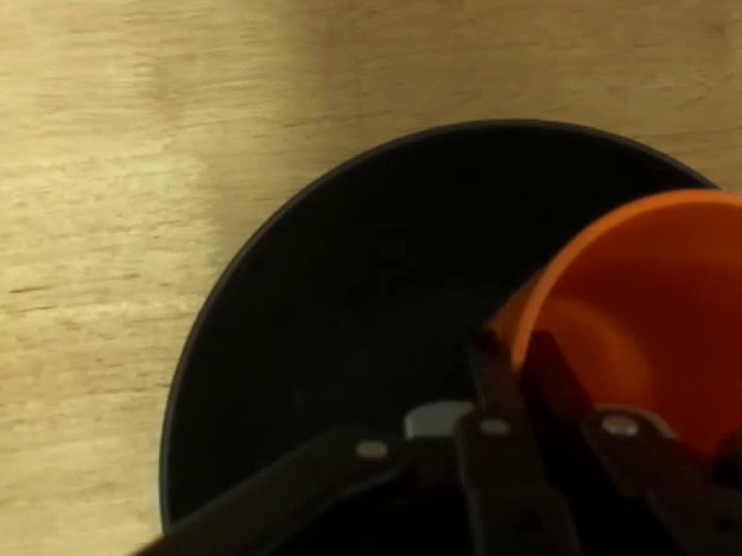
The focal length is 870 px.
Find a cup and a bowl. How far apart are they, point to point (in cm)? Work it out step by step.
Cup: pixel (735, 309), depth ≈ 19.5 cm
Bowl: pixel (350, 285), depth ≈ 24.7 cm
Difference in the image plane ≈ 8.6 cm
Depth difference = 24.7 - 19.5 = 5.2 cm
Straight-line distance = √(difference in the image plane² + depth difference²) = √(8.6² + 5.2²) = 10.0 cm
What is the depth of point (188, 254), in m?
0.278
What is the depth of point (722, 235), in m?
0.177
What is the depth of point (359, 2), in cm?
27.9
